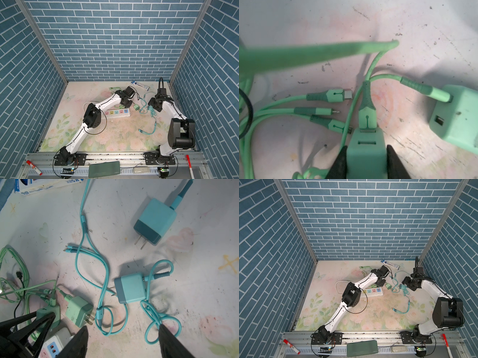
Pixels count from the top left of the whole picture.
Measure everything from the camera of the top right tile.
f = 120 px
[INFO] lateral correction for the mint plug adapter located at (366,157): 0.1 cm right
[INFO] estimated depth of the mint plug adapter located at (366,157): 7.3 cm
